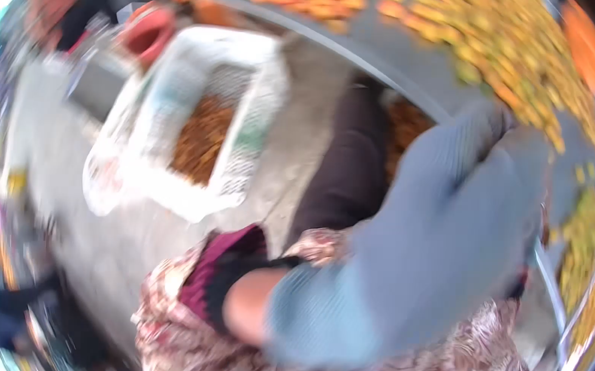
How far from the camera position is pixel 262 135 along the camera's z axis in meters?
0.665

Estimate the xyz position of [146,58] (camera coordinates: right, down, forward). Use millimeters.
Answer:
(-466, -413, 542)

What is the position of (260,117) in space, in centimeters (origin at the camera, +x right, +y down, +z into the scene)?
(-10.5, -19.6, 64.3)

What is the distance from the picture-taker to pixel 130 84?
1.832 ft

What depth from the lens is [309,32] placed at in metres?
0.352

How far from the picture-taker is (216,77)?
0.837 m

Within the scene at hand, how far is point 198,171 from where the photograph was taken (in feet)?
2.623

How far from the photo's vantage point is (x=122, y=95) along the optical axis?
56.7 centimetres

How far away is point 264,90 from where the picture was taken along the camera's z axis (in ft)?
1.932

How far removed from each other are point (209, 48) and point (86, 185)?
0.756m

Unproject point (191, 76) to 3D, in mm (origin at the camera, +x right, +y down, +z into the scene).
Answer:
(-364, -391, 694)

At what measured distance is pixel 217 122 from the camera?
788 mm

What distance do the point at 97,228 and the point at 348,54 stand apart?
151.2cm

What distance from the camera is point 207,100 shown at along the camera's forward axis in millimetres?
801
